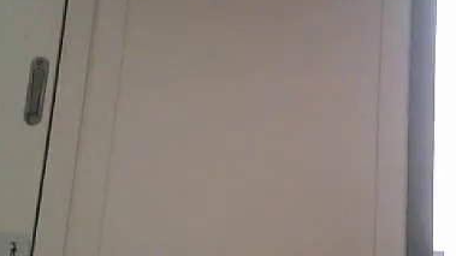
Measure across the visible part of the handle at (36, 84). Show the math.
Physical size ~ 13.3 cm
Edge pixels: (31, 125), (41, 56)
Size in the image = sqrt((41 - 31)**2 + (125 - 56)**2) = 70 px
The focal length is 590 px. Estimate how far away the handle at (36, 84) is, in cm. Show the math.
Distance from the camera = focal length * physical size / size in the image = 590 * 13.3 / 70 = 112.1 cm
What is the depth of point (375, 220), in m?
1.138
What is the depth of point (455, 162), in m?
1.254
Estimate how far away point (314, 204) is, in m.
1.129
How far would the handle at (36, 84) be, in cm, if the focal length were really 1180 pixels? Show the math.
Distance from the camera = focal length * physical size / size in the image = 1180 * 13.3 / 70 = 224.2 cm
